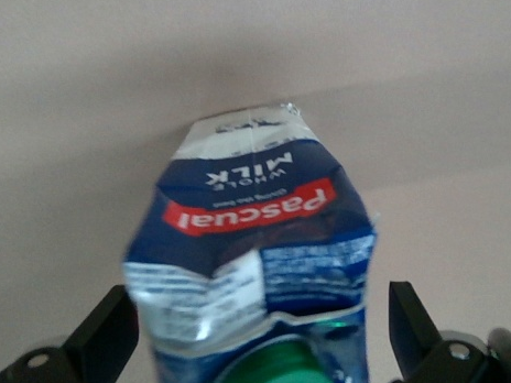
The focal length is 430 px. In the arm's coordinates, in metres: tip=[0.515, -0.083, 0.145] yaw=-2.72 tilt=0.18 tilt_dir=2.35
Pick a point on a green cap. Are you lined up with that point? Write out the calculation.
Green cap: pixel (282, 369)
Spot straight below the gripper: (260, 163)
Offset right in the picture: about 0.005 m
Offset up in the picture: about 0.011 m, ignoring height (the point only appears below the landing spot because of the viewpoint)
Picture right, in the arm's axes = (cos(yaw), sin(yaw)) = (cos(-2.72), sin(-2.72)) = (-0.912, -0.409)
Picture up, in the arm's axes = (-sin(yaw), cos(yaw)) = (0.409, -0.912)
Move = offset right * picture right + offset up * picture up = 0.005 * (-0.912, -0.409) + 0.011 * (0.409, -0.912) = (0.000, -0.012) m
Target = tip + move = (0.515, -0.083) + (0.000, -0.012) = (0.515, -0.095) m
Length of the move = sqrt(0.000^2 + (-0.012)^2) = 0.012 m
Lined up (within 0.02 m)? 0.012 < 0.02, so yes
